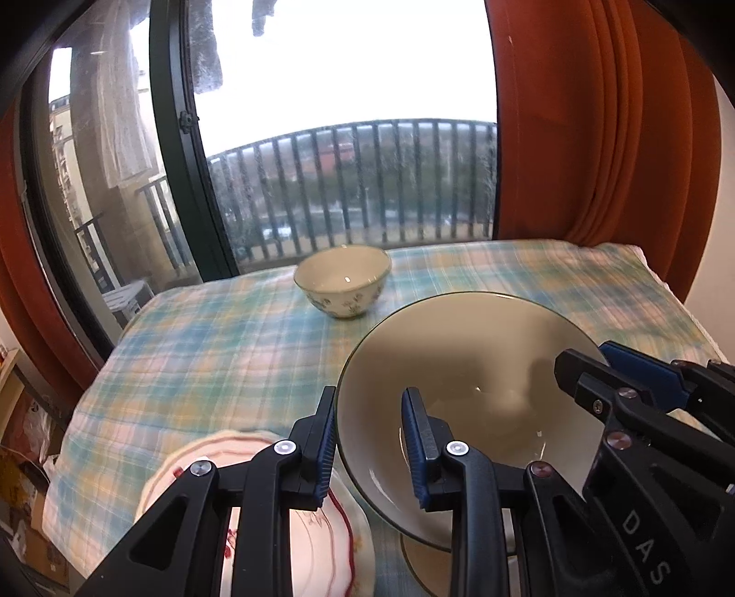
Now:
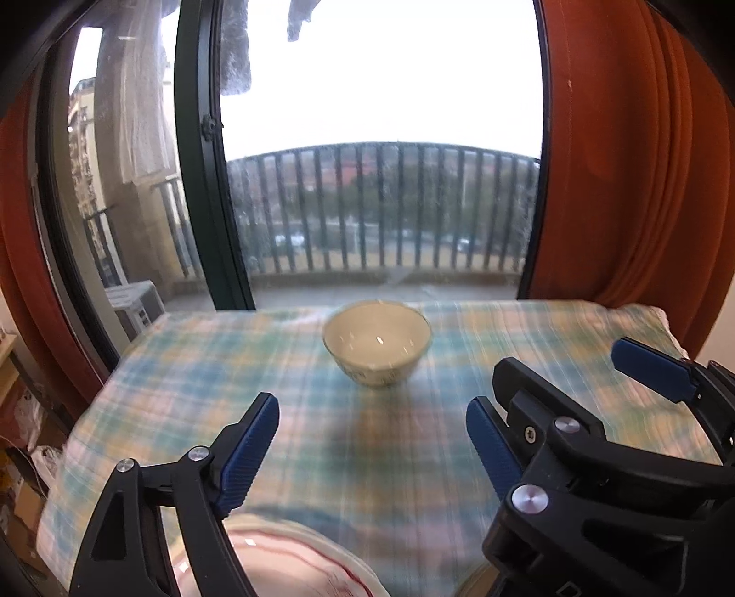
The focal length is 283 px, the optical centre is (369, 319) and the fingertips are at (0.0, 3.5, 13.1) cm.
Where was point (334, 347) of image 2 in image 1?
[304, 283]
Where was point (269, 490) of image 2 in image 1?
[250, 416]
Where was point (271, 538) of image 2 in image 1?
[243, 443]
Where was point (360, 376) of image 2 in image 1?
[327, 304]
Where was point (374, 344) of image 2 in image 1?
[342, 282]
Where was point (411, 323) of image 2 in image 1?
[374, 259]
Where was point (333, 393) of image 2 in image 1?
[308, 329]
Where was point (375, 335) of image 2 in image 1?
[343, 275]
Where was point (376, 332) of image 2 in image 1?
[344, 273]
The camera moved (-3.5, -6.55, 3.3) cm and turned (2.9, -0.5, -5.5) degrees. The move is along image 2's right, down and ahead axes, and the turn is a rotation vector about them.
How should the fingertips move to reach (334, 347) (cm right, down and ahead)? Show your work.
Same point in image 1: (304, 283)
Lens distortion: small
With the camera's turn undone = (304, 283) rotated by (-2.9, 0.5, 5.5) degrees = (310, 292)
Shift in y = 292 - 347 = -55 px
Pixels from centre = 292 - 319 = -27 px
Depth = (focal length * move down - pixels from centre * move ahead) / shift = (283 * (-6.55) - (-27) * 3.3) / (-55) = (-1853.65 - (-89.1)) / (-55) = -1764.55 / (-55) = 32.1 cm
Right of the camera = (x - centre x) * depth / focal length = (334 - 369) * 32.1 / 283 = -4.0 cm
Down from the camera = (y - centre y) * depth / focal length = (347 - 319) * 32.1 / 283 = 3.2 cm
From the fingertips = (right, down, depth) - fingertips = (-4.0, 3.2, 32.1) - (0.0, 3.5, 13.1) = (-4.0, -0.3, 19.0) cm
Would closing now pinch that exact spot? no
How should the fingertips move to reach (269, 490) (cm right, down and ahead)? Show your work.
Same point in image 1: (250, 416)
Lens distortion: too large to triangulate
Depth: about 23.0 cm
Right of the camera: about -9.8 cm
Down from the camera: about 16.9 cm
From the fingertips = (right, down, depth) - fingertips = (-9.8, 16.9, 23.0) - (0.0, 3.5, 13.1) = (-9.8, 13.4, 9.9) cm
Would closing now pinch that exact spot? no
